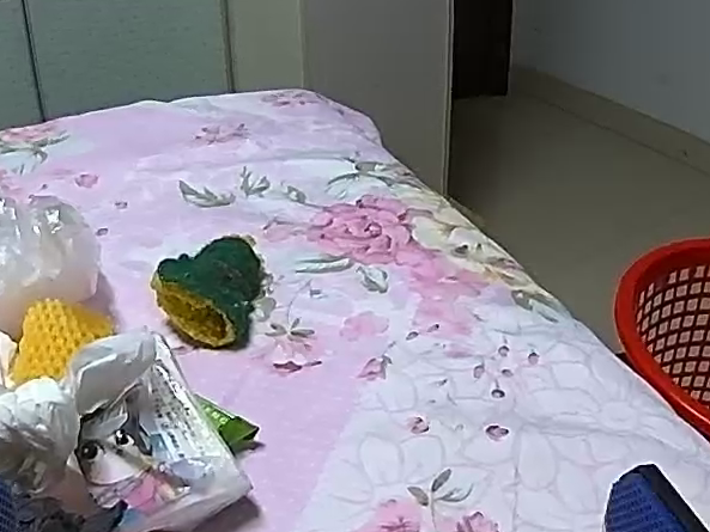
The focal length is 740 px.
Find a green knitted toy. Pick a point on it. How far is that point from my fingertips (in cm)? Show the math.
Where the fingertips would meet: at (304, 465), depth ≈ 13.1 cm
Green knitted toy: at (210, 291), depth ≈ 33.9 cm
Ahead = object depth − fingertip depth = 33.9 − 13.1 = 20.8 cm
Right of the fingertips ≈ -4.4 cm
Down from the fingertips ≈ -2.6 cm
Straight-line distance = √(ahead² + right² + down²) = √(20.8² + (-4.4)² + (-2.6)²) = 21.4 cm
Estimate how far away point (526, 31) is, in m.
2.49
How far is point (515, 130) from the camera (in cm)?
229.2
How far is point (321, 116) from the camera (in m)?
0.59
